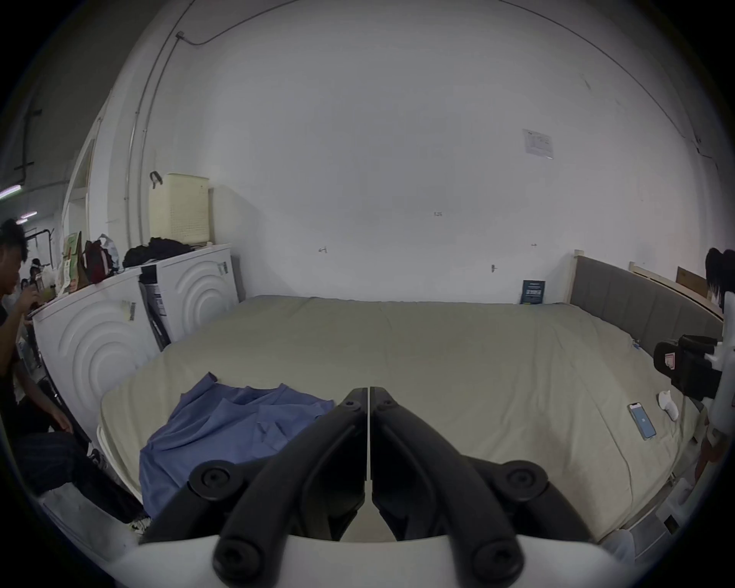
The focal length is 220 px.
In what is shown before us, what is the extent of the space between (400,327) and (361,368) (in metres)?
0.298

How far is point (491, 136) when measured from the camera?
88.2 centimetres

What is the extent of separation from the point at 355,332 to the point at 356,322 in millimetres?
89

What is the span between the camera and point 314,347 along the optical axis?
70.9 cm

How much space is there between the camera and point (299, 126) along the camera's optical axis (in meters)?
1.006

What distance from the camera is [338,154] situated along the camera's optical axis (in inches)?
41.12

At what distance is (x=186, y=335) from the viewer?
0.832 meters

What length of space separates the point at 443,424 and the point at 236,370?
1.929ft

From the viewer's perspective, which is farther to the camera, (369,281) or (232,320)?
(369,281)

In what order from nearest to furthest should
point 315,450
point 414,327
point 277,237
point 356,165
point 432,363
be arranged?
point 315,450 → point 432,363 → point 414,327 → point 356,165 → point 277,237

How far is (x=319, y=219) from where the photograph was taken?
1.177 meters

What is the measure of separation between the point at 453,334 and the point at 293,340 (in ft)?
1.950

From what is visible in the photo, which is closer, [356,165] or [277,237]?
[356,165]

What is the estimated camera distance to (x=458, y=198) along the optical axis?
1035mm

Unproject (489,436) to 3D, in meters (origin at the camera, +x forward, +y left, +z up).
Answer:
(0.345, -0.254, -0.296)

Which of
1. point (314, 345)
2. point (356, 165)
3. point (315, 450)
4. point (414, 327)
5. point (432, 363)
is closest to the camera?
point (315, 450)

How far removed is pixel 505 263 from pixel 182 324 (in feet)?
5.798

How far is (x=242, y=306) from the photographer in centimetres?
107.9

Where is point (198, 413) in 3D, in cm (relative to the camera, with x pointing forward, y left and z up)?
(36.2, 40.0, -28.1)

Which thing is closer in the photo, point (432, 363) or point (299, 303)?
point (432, 363)

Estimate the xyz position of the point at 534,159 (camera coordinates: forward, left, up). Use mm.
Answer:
(868, -986, 804)

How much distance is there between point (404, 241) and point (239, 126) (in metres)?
1.396

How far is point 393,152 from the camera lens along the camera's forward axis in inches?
39.63
